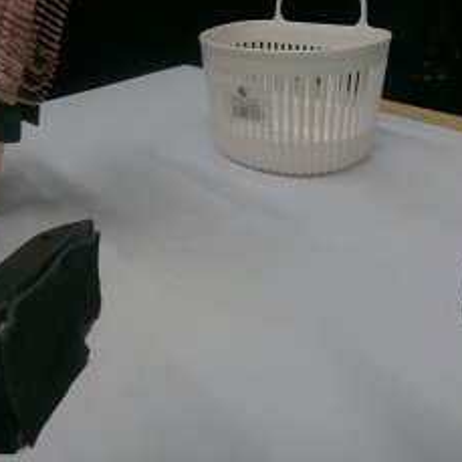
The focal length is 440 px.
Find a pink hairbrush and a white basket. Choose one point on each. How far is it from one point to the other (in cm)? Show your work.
Pink hairbrush: pixel (7, 25), depth ≈ 22.0 cm
White basket: pixel (297, 93), depth ≈ 32.0 cm
Gap across the image ≈ 16.0 cm
Depth gap = 32.0 − 22.0 = 10.0 cm
Straight-line distance = √(gap across the image² + depth gap²) = √(16.0² + 10.0²) = 18.9 cm
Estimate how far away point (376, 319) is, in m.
0.226
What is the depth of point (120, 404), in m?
0.192
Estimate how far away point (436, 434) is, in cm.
17.2
